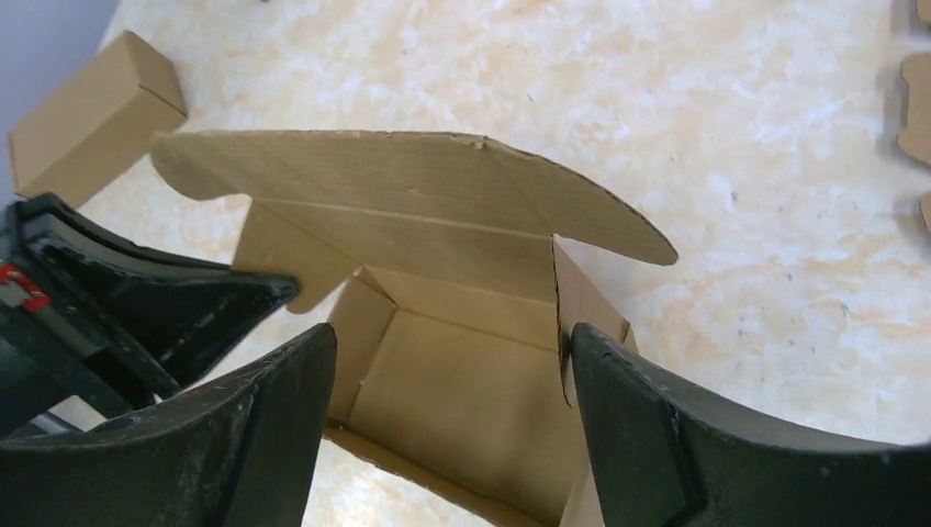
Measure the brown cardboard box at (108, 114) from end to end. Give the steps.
Real span ≈ 20.0 cm
Edges: (16, 192), (170, 63)
Span in pixels = √((170 - 16)² + (192 - 63)²) = 201 px
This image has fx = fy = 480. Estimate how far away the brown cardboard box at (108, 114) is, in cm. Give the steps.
Depth = focal length × real span / span in pixels = 480 × 20.0 / 201 = 47.8 cm
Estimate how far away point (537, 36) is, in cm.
36.7
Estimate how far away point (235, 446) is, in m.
0.081
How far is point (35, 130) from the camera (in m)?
0.490
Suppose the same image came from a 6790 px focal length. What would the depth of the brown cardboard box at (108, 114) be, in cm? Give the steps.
Depth = focal length × real span / span in pixels = 6790 × 20.0 / 201 = 675.6 cm
